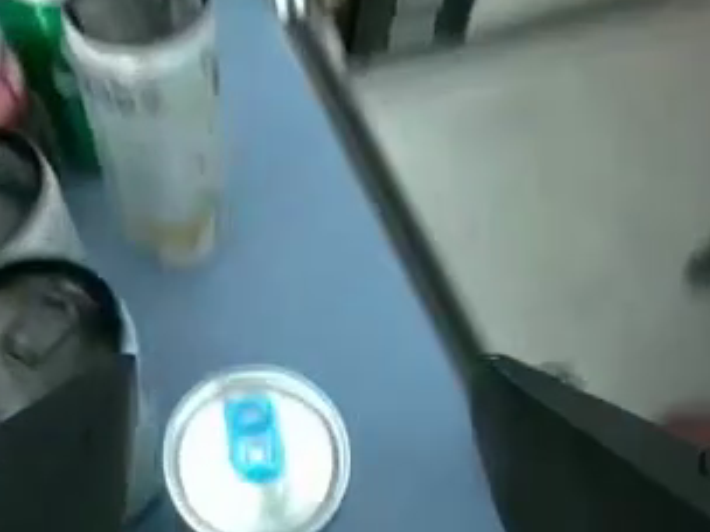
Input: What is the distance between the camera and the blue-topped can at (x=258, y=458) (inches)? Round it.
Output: 8
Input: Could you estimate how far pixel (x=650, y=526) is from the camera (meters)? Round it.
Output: 0.07
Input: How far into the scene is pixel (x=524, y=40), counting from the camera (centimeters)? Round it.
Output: 164
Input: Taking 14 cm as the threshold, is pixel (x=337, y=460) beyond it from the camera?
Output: yes
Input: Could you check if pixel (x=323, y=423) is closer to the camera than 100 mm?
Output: no
